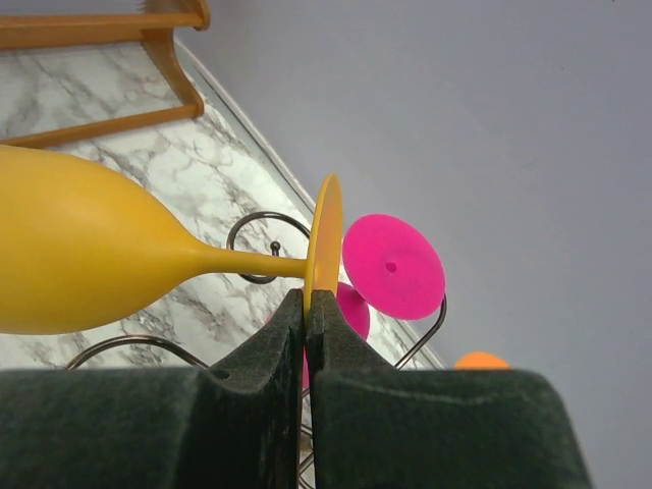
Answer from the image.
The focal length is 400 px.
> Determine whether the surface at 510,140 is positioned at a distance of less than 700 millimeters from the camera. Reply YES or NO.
YES.
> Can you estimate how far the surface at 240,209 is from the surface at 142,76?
I get 281 millimeters.
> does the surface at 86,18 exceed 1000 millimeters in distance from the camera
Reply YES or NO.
NO.
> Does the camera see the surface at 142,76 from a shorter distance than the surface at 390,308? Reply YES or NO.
NO.
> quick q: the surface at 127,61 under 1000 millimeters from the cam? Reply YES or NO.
YES.
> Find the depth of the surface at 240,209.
I'd say 633 millimeters.
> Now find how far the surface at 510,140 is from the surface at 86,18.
Looks like 513 millimeters.
